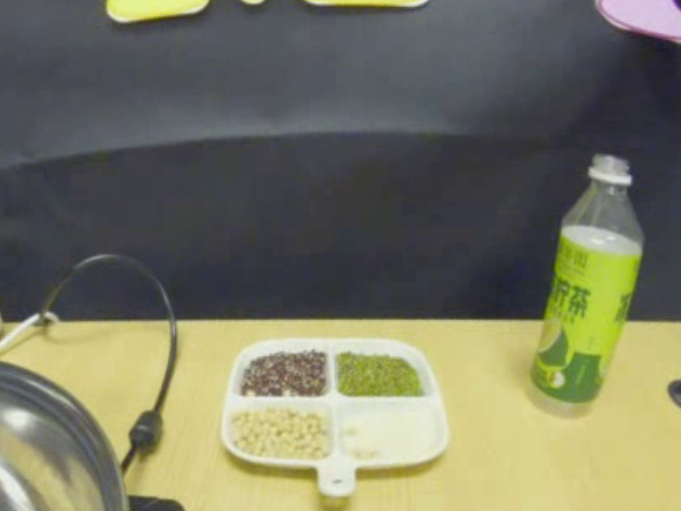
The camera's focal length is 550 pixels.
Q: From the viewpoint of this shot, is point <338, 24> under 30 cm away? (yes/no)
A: No.
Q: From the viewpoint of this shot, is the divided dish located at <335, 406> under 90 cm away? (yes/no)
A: Yes.
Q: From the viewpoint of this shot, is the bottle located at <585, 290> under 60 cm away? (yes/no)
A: Yes.
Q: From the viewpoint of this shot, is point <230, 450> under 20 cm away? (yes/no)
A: No.
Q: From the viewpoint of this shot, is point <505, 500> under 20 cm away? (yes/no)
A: No.
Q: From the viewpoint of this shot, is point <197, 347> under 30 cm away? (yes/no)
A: No.
